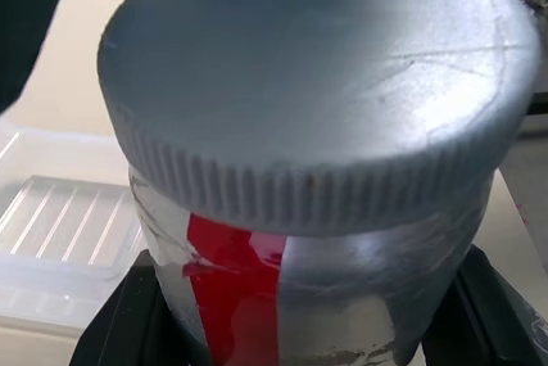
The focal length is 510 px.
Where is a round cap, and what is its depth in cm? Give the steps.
Pixel: (303, 84)
Edge pixels: (102, 85), (531, 85)
Span in pixels = 531 - 102 = 429 px
True span: about 5.0 cm
Distance = focal length * true span / span in pixels = 510 * 5.0 / 429 = 5.9 cm
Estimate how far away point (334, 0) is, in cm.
6.7
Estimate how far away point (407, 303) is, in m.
0.08
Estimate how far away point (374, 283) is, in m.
0.07
